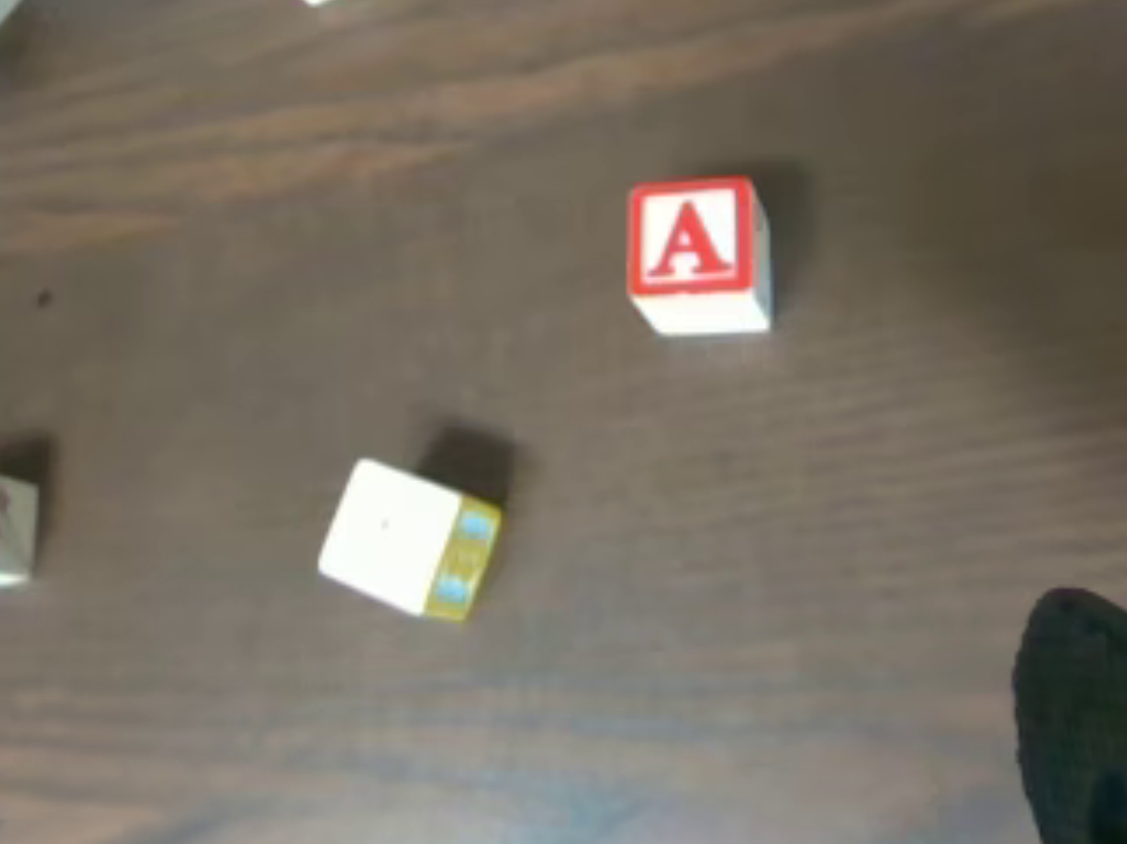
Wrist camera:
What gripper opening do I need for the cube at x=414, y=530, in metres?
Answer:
Something like 0.041m.
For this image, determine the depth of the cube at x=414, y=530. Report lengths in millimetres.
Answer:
Depth: 277mm.
